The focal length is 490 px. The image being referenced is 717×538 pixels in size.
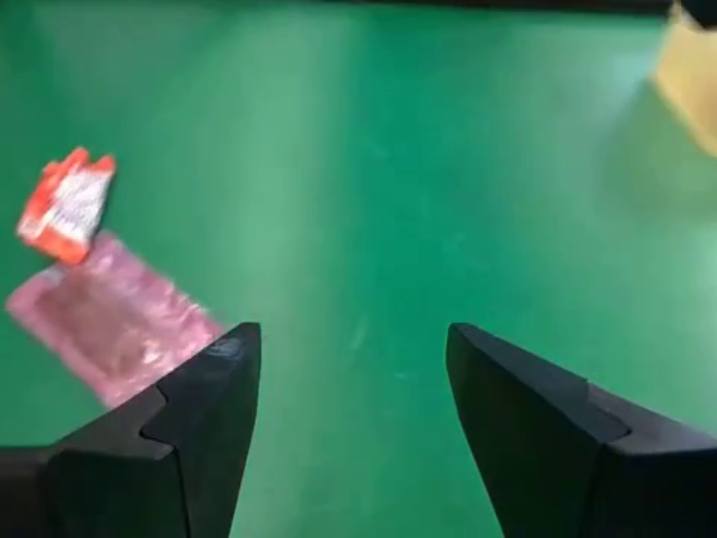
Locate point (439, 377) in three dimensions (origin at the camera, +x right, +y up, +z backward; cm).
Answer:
(3.7, -5.0, -22.8)

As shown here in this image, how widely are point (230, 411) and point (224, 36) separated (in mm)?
381

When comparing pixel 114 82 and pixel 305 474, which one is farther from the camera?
pixel 114 82

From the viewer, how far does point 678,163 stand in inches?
13.28

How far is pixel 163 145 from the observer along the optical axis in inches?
11.85

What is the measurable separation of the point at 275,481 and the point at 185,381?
13.8 cm

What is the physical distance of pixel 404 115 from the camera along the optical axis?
13.43 inches

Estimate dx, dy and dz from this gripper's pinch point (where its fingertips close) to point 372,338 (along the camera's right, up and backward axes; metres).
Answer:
(0.004, -0.015, -0.126)

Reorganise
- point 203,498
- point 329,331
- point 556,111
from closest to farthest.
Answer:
point 203,498 → point 329,331 → point 556,111

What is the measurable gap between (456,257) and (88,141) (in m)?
0.24

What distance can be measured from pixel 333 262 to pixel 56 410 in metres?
0.15

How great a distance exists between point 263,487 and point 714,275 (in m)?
0.26

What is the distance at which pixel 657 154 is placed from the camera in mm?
341

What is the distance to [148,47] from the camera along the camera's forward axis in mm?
365

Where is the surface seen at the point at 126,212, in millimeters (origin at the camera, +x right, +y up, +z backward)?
(-131, 32, -266)

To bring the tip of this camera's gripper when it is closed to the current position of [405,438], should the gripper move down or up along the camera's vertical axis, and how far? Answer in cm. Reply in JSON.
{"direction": "down", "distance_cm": 5.4}

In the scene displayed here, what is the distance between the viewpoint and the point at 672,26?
1.182 feet

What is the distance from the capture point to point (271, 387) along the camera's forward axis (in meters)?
0.22

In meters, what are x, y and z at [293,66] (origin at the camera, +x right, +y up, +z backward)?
(-0.050, 0.153, -0.365)

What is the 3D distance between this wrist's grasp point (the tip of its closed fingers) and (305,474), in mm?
111

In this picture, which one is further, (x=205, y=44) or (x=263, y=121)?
(x=205, y=44)

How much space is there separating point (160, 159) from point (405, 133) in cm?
15.9

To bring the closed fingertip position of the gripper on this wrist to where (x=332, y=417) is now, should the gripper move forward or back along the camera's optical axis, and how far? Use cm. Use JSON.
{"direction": "forward", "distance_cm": 10.2}

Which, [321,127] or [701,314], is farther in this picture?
[321,127]

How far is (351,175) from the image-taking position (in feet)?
0.99

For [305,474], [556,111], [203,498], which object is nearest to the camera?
[203,498]

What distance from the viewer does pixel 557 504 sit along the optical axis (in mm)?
72
